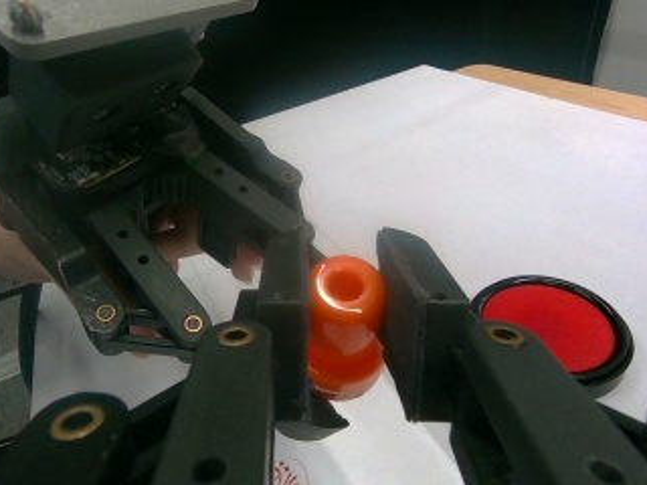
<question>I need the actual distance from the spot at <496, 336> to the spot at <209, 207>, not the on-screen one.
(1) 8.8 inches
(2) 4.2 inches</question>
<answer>(2)</answer>
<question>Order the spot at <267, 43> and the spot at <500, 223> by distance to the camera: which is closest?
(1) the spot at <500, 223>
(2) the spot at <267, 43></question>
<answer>(1)</answer>
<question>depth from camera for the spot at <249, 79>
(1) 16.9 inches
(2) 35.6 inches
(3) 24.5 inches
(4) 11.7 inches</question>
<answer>(3)</answer>
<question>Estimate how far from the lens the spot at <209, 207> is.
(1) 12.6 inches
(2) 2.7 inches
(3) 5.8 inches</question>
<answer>(3)</answer>
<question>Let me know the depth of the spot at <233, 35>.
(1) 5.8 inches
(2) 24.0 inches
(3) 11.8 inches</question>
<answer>(2)</answer>
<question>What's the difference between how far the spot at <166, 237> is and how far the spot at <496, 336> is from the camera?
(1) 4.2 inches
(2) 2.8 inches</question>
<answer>(1)</answer>
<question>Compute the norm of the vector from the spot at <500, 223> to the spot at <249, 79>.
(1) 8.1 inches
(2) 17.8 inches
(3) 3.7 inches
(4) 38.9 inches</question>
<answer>(2)</answer>
